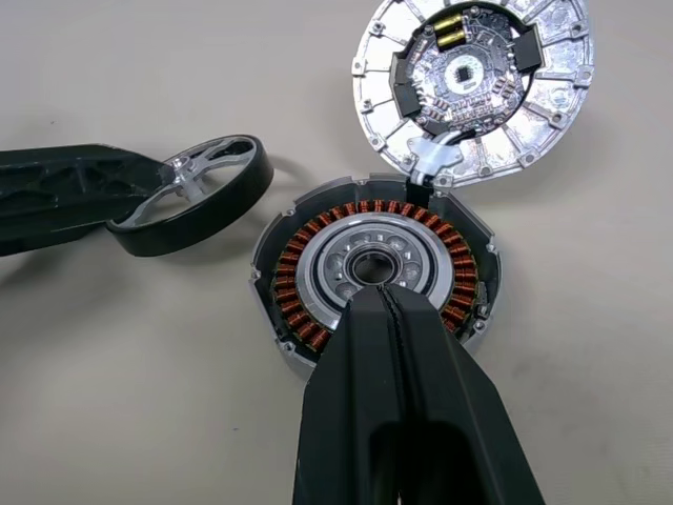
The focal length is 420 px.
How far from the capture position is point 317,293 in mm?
152

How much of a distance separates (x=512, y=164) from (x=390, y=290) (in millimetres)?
102

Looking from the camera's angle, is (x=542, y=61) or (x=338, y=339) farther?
(x=542, y=61)

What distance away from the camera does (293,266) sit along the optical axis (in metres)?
0.163

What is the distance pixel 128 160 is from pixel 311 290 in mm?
91

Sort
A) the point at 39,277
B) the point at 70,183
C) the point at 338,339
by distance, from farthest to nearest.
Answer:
the point at 39,277
the point at 70,183
the point at 338,339

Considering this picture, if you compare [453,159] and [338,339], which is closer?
[338,339]

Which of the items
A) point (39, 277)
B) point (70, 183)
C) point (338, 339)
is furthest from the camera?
point (39, 277)

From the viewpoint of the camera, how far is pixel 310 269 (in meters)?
0.160

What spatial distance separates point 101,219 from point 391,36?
0.140 m

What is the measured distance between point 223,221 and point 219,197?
0.010m

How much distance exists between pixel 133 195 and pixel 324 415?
14.5 centimetres

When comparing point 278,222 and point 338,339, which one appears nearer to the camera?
point 338,339

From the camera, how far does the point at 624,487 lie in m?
0.121

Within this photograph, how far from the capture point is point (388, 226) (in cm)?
16.6

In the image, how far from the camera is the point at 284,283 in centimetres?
15.8

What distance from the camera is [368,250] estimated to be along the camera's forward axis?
0.161 metres

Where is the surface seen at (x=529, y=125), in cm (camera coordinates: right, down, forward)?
(7.7, -4.9, 15.9)

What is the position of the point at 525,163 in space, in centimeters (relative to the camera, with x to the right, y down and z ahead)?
(7.5, -3.4, 15.8)

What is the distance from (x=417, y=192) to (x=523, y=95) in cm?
5.5

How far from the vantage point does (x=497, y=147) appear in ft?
0.535

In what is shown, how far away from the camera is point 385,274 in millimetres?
158

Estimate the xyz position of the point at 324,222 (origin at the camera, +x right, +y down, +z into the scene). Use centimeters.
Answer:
(-0.3, -1.3, 17.5)
